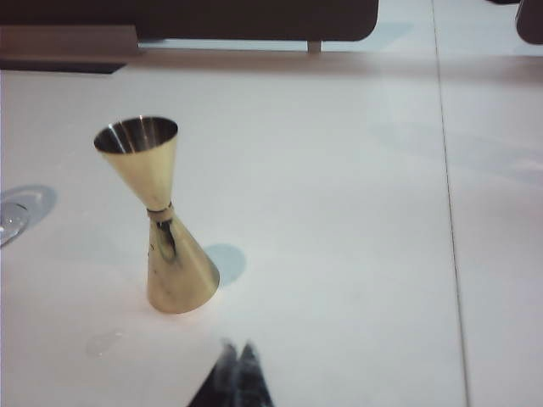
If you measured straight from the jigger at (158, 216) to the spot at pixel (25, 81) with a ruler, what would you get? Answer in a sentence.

My estimate is 59.0 centimeters.

